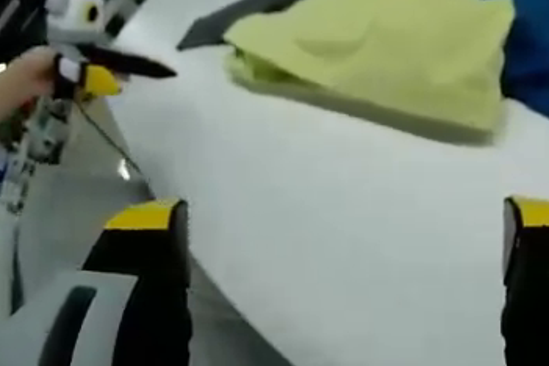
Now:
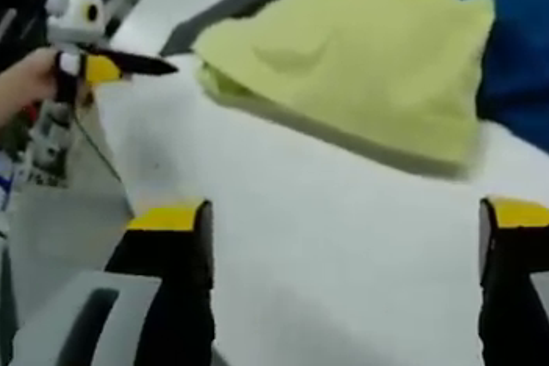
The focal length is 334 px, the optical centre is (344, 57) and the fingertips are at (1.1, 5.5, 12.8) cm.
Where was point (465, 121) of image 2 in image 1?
[493, 98]
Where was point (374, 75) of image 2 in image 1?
[412, 59]
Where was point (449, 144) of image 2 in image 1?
[479, 115]
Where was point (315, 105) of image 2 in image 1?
[356, 86]
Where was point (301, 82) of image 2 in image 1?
[341, 66]
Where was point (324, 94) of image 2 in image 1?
[365, 76]
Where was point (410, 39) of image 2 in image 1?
[442, 30]
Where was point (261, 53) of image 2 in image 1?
[302, 43]
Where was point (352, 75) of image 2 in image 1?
[392, 60]
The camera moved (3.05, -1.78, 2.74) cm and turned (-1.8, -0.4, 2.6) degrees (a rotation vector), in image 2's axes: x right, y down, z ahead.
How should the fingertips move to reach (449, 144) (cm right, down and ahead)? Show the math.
Same point in image 1: (479, 115)
Lens distortion: small
Without the rotation = (479, 115) rotated by (1.8, 0.4, -2.6) degrees = (483, 98)
Disparity in y = 98 - 144 = -46 px
Pixels from centre = 98 - 57 = 41 px
Depth = (focal length * move down - pixels from centre * move ahead) / disparity = (334 * (-1.78) - 41 * 2.74) / (-46) = (-594.52 - 112.34) / (-46) = -706.86 / (-46) = 15.4 cm
Right of the camera: about 5.2 cm
Down from the camera: about 4.3 cm
Offset = (right, down, depth) - fingertips = (5.2, 4.3, 15.4) - (1.1, 5.5, 12.8) = (4.1, -1.2, 2.6) cm
Between the fingers? no
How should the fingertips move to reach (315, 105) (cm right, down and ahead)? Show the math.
Same point in image 1: (356, 86)
Lens distortion: small
Without the rotation = (356, 86) rotated by (1.8, 0.4, -2.6) degrees = (359, 75)
Disparity in x = 359 - 315 = 44 px
Pixels from centre = 359 - 344 = 15 px
Depth = (focal length * move right - pixels from centre * move ahead) / disparity = (334 * 3.05 - 15 * 2.74) / 44 = (1018.7 - 41.1) / 44 = 977.6 / 44 = 22.2 cm
Right of the camera = (x - centre x) * depth / focal length = (315 - 344) * 22.2 / 334 = -1.9 cm
Down from the camera = (y - centre y) * depth / focal length = (105 - 57) * 22.2 / 334 = 3.2 cm
Offset = (right, down, depth) - fingertips = (-1.9, 3.2, 22.2) - (1.1, 5.5, 12.8) = (-3.0, -2.3, 9.4) cm
Between the fingers? no
